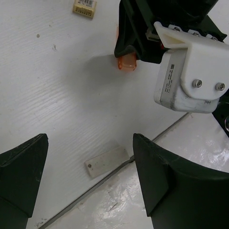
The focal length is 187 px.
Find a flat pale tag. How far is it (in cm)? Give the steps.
Pixel: (107, 161)
Endpoints: (87, 171), (127, 153)
Size in pixels = √((127 − 87)² + (171 − 153)²) = 44 px
Actual size ≈ 5.4 cm
Depth = focal length × actual size ÷ size in pixels = 187 × 5.4 ÷ 44 = 23.0 cm
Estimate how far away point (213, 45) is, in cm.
12.1
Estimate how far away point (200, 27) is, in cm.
16.0
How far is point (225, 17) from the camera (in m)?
0.36
